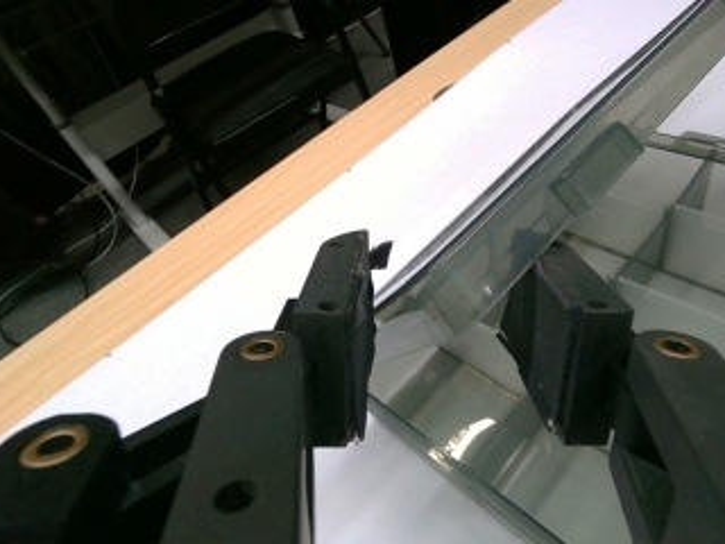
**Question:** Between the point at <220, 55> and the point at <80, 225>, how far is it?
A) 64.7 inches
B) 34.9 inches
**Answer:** B

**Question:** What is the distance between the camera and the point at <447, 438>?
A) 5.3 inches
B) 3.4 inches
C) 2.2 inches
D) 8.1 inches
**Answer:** D

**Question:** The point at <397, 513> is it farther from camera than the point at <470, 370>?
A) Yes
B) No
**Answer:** B

